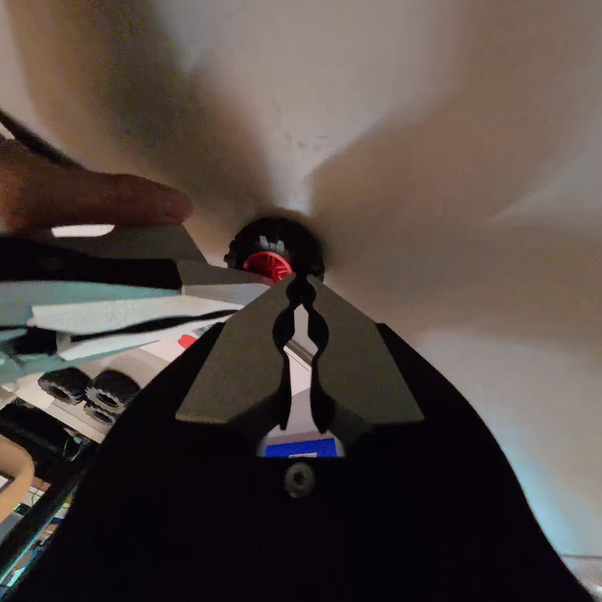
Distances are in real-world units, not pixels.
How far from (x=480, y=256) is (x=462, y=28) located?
9.5cm

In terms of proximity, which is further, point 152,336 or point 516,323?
point 516,323

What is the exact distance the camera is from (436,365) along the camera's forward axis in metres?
0.19

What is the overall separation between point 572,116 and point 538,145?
12 millimetres

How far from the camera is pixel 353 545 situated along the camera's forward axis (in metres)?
0.04

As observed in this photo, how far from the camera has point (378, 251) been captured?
0.15 m

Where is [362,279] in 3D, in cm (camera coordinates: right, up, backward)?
(3.9, 1.3, -16.4)

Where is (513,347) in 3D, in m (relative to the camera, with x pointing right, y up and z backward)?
(0.137, -0.030, -0.166)

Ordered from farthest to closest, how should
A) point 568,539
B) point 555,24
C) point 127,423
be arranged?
point 568,539 > point 555,24 > point 127,423

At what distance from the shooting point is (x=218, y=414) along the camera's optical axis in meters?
0.07

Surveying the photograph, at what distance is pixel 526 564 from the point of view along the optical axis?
0.04 m

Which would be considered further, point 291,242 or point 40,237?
point 291,242

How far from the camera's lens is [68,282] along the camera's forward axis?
0.07m

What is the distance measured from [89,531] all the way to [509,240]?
18.1 cm

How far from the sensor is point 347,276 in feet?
0.54

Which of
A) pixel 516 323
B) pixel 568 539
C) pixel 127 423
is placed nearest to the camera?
pixel 127 423

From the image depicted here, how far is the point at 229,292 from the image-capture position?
4.82 inches

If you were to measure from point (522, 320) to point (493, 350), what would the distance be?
2.8 centimetres

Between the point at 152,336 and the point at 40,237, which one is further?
the point at 152,336

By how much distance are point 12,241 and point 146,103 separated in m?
0.11

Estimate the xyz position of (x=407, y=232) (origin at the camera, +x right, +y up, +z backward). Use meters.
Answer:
(0.058, 0.037, -0.141)

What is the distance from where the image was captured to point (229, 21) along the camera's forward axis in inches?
4.25

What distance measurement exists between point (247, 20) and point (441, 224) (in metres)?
0.12
